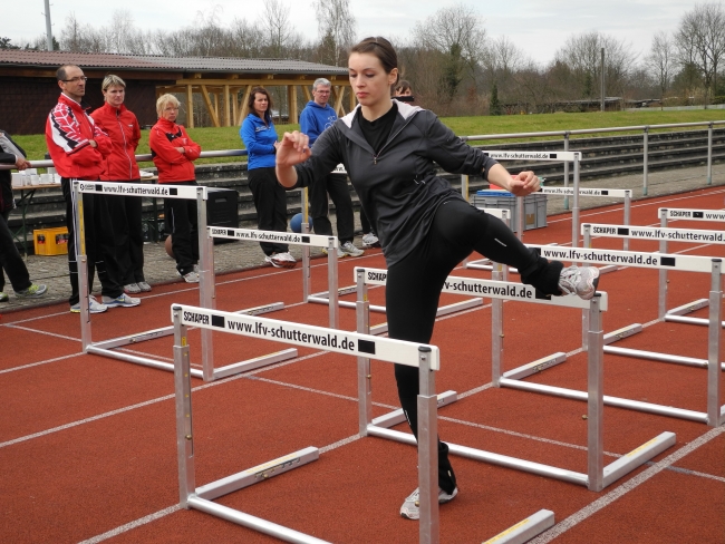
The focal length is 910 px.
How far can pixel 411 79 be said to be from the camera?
171 feet

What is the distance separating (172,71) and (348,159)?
25449mm

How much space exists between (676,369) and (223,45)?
56.8 metres

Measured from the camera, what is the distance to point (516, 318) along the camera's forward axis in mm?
8180

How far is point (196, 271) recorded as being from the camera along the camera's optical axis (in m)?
10.6

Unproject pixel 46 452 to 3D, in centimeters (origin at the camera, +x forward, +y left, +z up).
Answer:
(509, 177, -101)

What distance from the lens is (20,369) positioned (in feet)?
22.7

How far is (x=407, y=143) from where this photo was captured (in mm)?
3672

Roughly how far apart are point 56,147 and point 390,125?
5.49 meters

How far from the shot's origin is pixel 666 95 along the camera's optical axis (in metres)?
63.1

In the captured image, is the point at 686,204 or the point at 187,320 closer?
the point at 187,320

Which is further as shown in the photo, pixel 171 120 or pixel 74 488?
pixel 171 120

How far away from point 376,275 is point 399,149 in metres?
1.69

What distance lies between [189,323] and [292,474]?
102 cm

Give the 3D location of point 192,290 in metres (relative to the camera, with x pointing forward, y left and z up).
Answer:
(9.91, 1.85, -0.20)

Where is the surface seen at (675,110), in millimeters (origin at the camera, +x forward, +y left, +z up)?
(46750, -16081, 8284)

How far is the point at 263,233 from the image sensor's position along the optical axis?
708 cm

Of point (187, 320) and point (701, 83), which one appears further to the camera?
point (701, 83)

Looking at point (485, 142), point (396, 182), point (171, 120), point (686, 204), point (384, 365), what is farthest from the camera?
point (485, 142)

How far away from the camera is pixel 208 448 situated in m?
5.06

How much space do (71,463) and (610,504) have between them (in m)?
2.80

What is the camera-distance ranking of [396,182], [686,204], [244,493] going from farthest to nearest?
[686,204] > [244,493] > [396,182]

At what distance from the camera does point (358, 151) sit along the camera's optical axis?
3.74 metres
